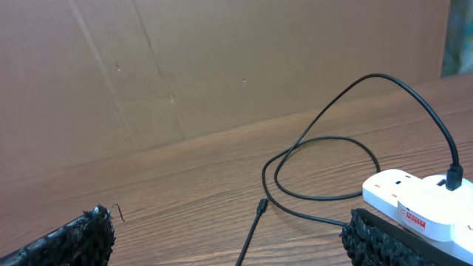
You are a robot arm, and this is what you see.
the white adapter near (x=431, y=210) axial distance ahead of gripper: 0.10 m
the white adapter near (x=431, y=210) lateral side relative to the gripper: right
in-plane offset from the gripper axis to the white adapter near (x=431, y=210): right: 0.18 m, then down: 0.09 m
